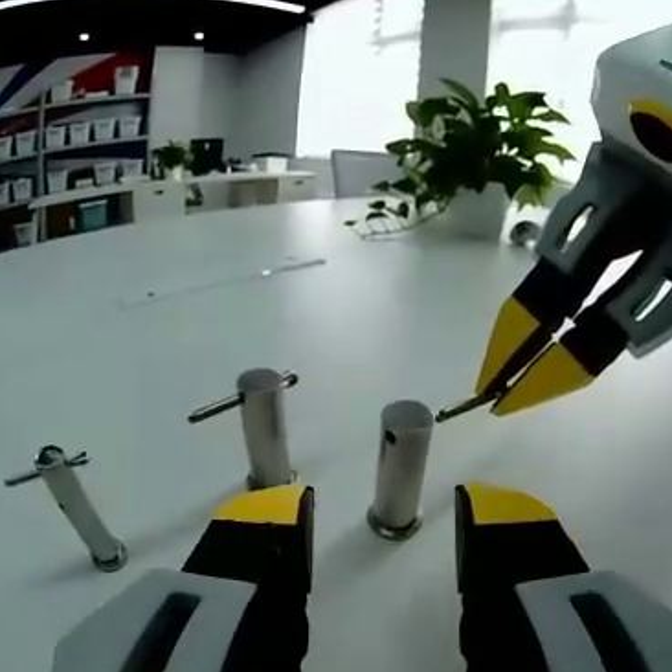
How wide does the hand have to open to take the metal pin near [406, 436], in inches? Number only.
0.7
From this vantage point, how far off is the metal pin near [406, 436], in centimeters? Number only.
13.1
